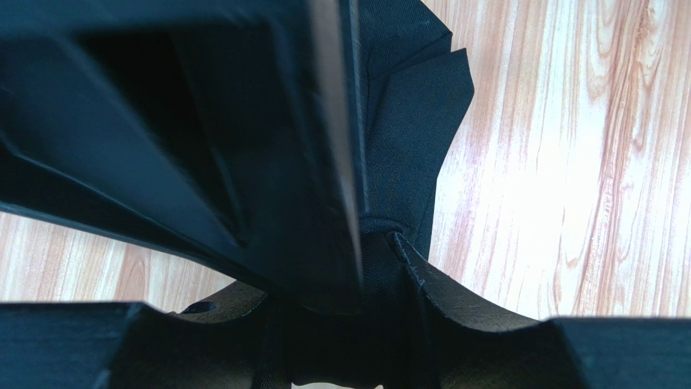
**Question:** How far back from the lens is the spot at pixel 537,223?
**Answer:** about 15.5 cm

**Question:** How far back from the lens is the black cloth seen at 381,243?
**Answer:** about 14.5 cm

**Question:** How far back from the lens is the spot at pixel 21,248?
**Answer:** about 16.2 cm

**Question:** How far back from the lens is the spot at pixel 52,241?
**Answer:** about 16.1 cm

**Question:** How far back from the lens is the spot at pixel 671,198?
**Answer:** about 15.4 cm

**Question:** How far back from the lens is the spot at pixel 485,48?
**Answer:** about 16.2 cm

